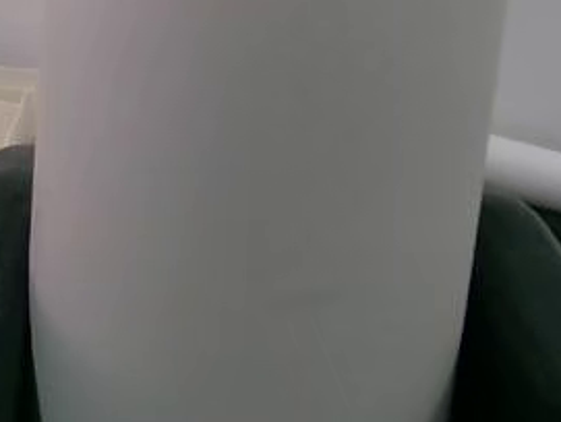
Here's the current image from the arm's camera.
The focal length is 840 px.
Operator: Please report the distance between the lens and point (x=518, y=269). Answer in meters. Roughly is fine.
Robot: 0.07
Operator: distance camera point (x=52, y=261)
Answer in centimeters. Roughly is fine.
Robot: 6
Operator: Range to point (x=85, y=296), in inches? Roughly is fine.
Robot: 2
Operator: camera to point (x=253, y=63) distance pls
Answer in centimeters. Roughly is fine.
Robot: 5
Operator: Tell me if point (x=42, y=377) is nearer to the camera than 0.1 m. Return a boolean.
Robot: True
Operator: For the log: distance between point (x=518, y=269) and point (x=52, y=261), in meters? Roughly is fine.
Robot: 0.03
